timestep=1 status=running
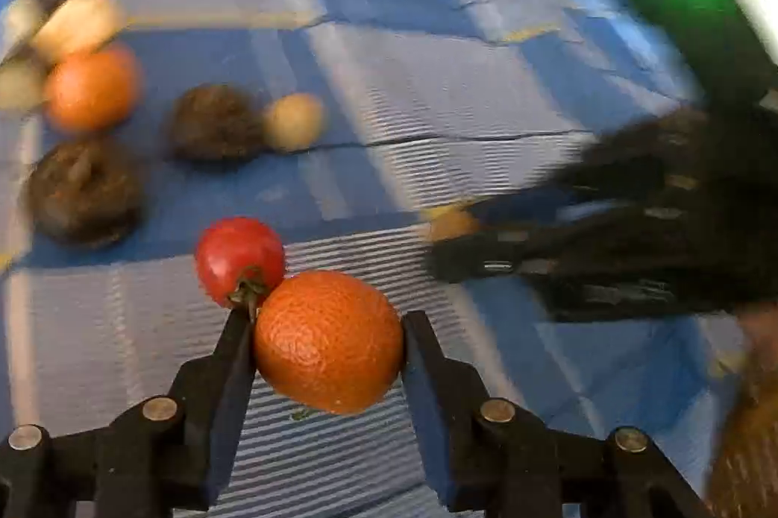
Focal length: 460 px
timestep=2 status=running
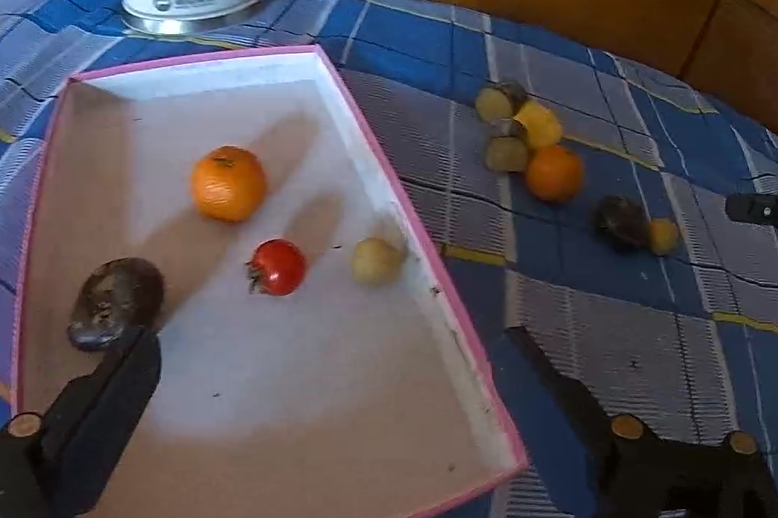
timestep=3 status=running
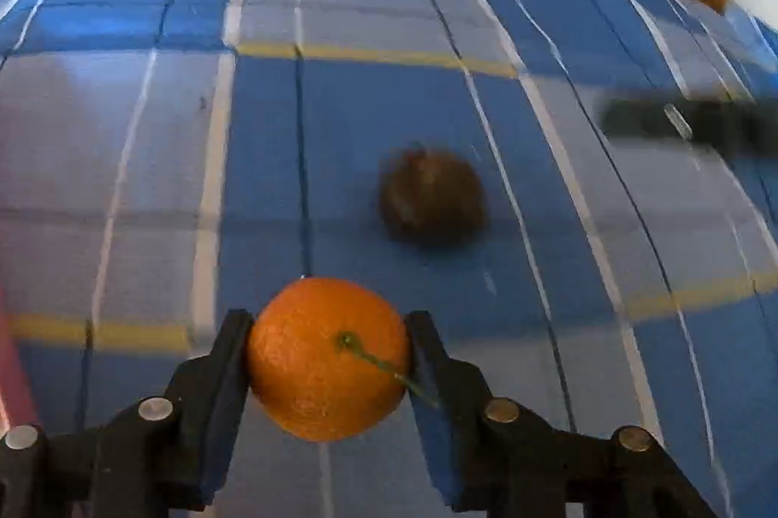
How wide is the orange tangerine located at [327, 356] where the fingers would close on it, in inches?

1.4 inches, roughly.

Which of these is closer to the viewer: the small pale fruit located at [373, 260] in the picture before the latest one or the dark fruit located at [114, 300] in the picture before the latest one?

Looks like the dark fruit.

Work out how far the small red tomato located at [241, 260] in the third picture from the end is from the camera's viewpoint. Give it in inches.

4.9 inches.

